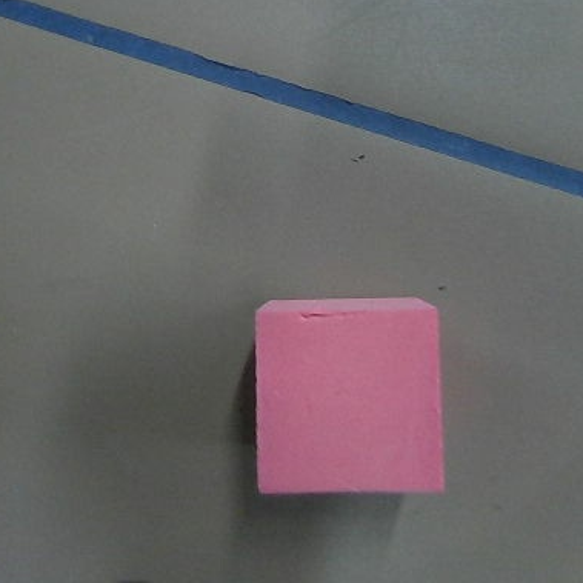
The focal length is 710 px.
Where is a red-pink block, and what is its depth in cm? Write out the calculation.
Pixel: (348, 366)
Edges: (258, 397), (441, 394)
Apparent size = sqrt((441 - 258)^2 + (397 - 394)^2) = 183 px
Physical size: about 6.1 cm
Depth = focal length * physical size / apparent size = 710 * 6.1 / 183 = 23.7 cm
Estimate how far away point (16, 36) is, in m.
0.315
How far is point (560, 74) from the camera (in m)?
0.305
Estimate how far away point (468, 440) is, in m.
0.294
